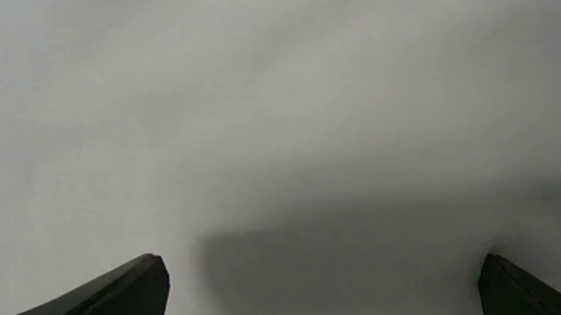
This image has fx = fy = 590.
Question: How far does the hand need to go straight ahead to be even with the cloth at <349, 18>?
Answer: Projected onto the approach axis, the distance from the fingertips to the cloth at <349, 18> comes to 3.8 centimeters.

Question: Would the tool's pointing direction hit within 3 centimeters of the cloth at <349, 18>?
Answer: no

